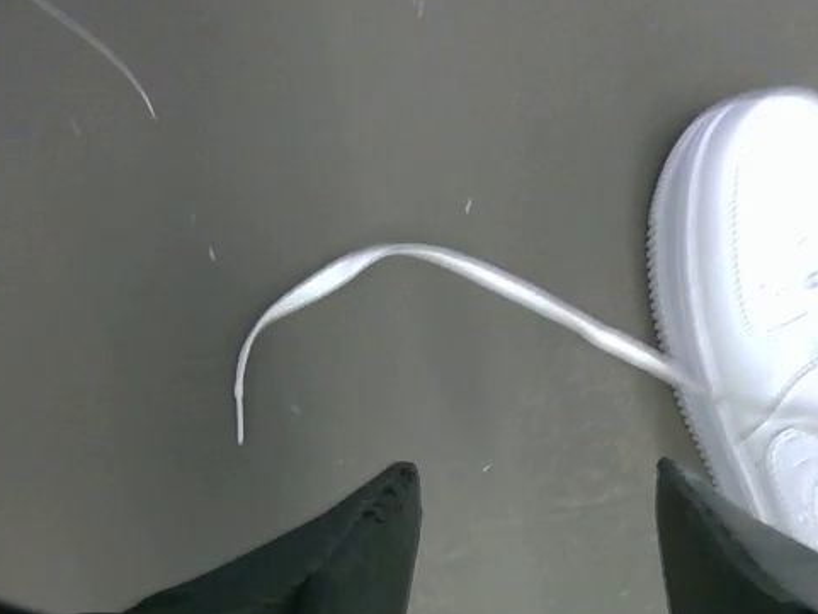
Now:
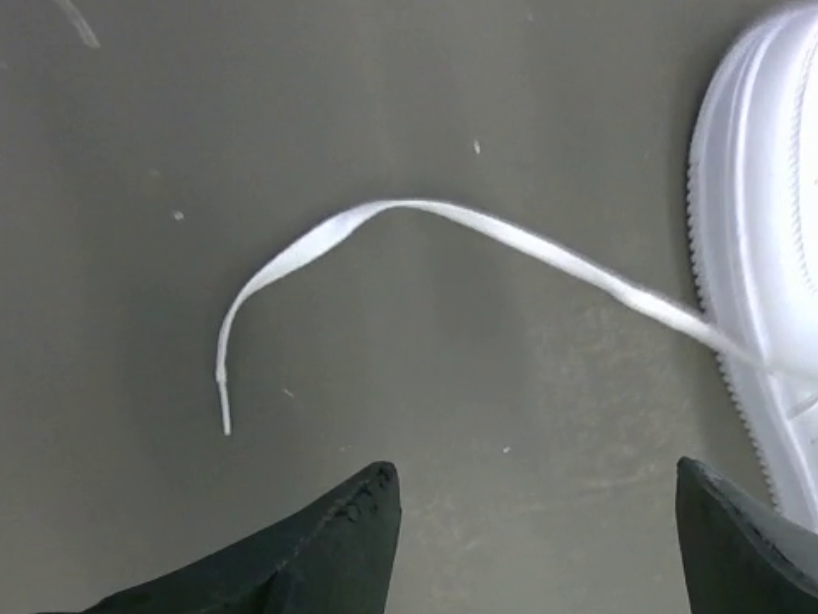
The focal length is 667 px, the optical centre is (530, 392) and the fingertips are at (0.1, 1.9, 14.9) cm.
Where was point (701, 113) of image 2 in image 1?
[659, 184]
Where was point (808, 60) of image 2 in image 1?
[744, 142]
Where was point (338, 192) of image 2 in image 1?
[345, 238]
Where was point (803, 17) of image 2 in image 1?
[741, 108]
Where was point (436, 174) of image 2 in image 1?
[433, 226]
